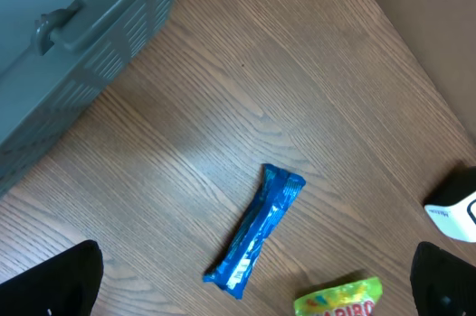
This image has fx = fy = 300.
Q: in the gripper's frame, how should the end effector translate to align with the grey basket seen at (3,103)? Left by 5.0 inches and up by 1.2 inches.
can u tell if the blue wrapper seen at (282,184) is left or right of gripper Right.
How far ahead of the fingertips is the grey basket seen at (3,103), measured along the gripper's pointing direction? 3.0 inches.
How far is the blue wrapper seen at (282,184) beyond where the jaws currently end, along the gripper axis? 11.0 inches.
